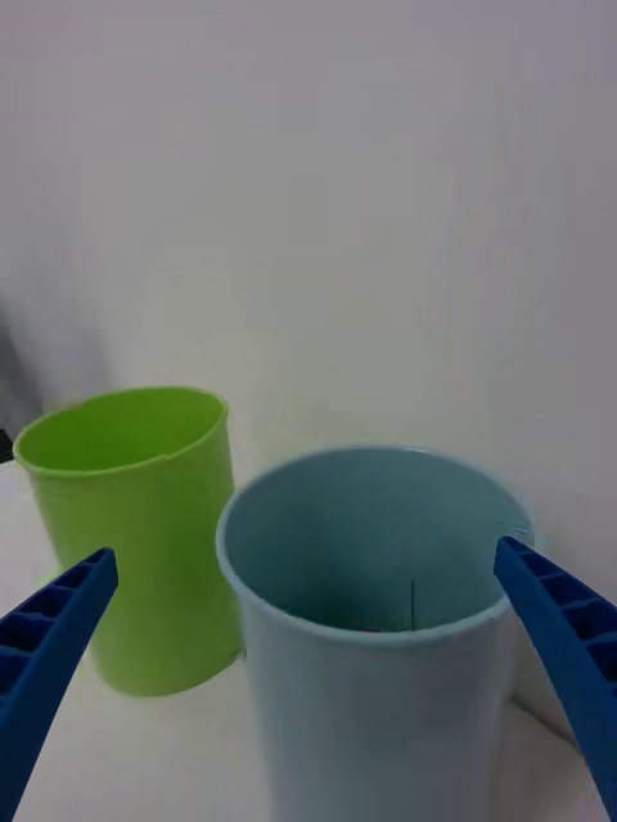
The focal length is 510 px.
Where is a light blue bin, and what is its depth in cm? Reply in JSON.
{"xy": [372, 642], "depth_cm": 19.3}
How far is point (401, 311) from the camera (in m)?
0.385
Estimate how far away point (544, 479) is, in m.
0.333
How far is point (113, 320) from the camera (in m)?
0.884
